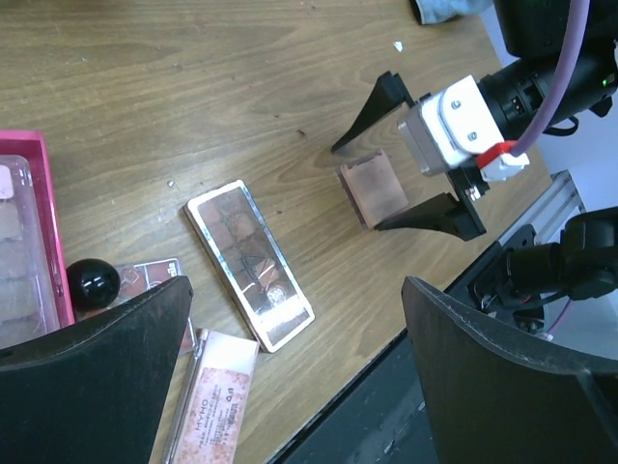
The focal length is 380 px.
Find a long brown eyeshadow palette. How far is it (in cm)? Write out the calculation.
Location: (249, 263)
Edge pixels: (211, 190), (291, 339)
Size in pixels = sqrt((291 - 211)**2 + (339 - 190)**2) = 169 px
Actual size ~ 13.1 cm
Depth = focal length * actual size / size in pixels = 380 * 13.1 / 169 = 29.5 cm
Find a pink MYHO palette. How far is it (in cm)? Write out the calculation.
Location: (217, 395)
Edge pixels: (182, 395), (245, 411)
Size in pixels = sqrt((245 - 182)**2 + (411 - 395)**2) = 65 px
Actual size ~ 4.5 cm
Depth = focal length * actual size / size in pixels = 380 * 4.5 / 65 = 26.3 cm
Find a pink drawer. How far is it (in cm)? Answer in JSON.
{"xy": [29, 241], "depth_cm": 20.0}
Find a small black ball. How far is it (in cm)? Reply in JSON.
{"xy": [94, 282], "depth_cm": 20.5}
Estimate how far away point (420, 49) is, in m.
0.51
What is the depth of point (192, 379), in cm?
25.2
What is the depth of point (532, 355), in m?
0.07
